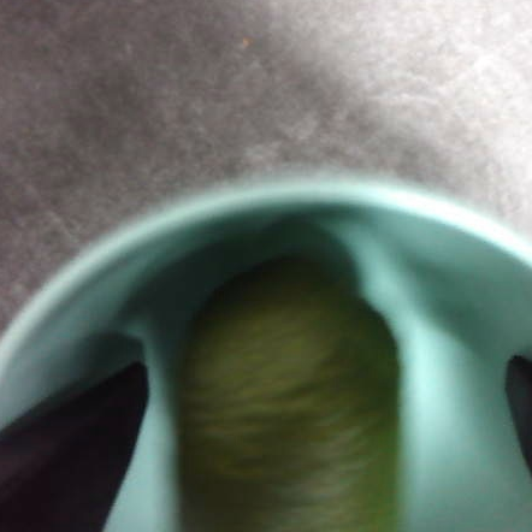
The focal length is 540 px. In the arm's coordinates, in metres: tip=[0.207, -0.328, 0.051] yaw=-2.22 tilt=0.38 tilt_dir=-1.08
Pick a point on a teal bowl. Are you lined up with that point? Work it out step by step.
Teal bowl: pixel (468, 297)
Spot straight below the gripper: (333, 375)
Offset right in the image ≈ 0.034 m
Offset up in the image ≈ 0.016 m
Image right, in the arm's axes = (cos(yaw), sin(yaw)) = (cos(-2.22), sin(-2.22)) = (-0.605, -0.797)
Image up, in the arm's axes = (-sin(yaw), cos(yaw)) = (0.797, -0.605)
Move = offset right × image right + offset up × image up = 0.034 × (-0.605, -0.797) + 0.016 × (0.797, -0.605) = (-0.008, -0.037) m
New position = tip + move = (0.207, -0.328) + (-0.008, -0.037) = (0.199, -0.365) m
Distance to move = √((-0.008)² + (-0.037)²) = 0.038 m
Lined up (within 0.02 m)? 0.038 ≥ 0.02, so no
